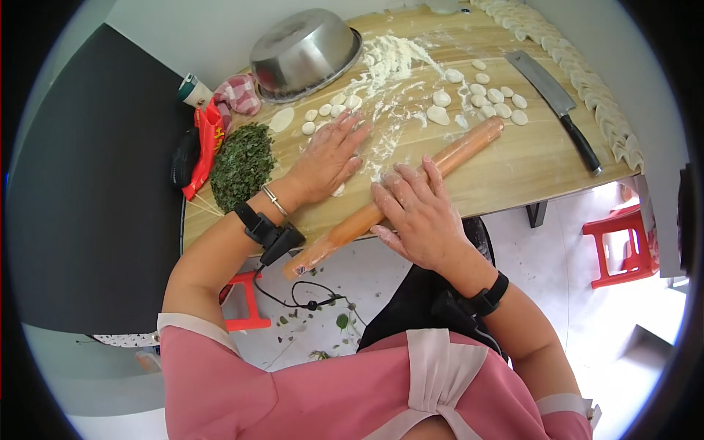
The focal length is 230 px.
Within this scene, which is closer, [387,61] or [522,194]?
[522,194]

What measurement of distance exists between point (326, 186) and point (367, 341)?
363 mm

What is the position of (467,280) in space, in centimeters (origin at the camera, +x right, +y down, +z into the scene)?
(14.6, 7.6, 24.9)

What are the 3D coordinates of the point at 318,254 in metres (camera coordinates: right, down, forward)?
(-0.045, 0.047, 0.311)

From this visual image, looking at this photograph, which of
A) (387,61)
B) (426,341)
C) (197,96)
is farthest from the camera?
(197,96)

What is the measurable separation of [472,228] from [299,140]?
36.9cm

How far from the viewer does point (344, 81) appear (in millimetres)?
397

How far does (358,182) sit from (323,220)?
80mm

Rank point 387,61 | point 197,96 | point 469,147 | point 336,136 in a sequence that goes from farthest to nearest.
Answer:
1. point 197,96
2. point 387,61
3. point 336,136
4. point 469,147

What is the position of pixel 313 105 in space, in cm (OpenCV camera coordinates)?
(-7.7, -23.3, 41.3)

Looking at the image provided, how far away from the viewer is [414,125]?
330 millimetres

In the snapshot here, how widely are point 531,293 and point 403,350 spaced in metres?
0.97

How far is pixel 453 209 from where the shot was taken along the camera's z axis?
26.6 centimetres

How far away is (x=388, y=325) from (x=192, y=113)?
75.7 centimetres

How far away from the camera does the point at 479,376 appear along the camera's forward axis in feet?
0.55

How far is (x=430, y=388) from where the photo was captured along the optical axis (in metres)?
0.17

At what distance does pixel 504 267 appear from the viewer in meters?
0.83

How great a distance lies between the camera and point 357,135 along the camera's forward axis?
0.32 m

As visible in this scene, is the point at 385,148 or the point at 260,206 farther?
the point at 385,148

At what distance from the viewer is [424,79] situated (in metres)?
0.34

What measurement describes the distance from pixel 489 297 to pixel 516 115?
0.28m

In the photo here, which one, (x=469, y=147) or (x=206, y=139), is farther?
(x=206, y=139)

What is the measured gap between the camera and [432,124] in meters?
0.32
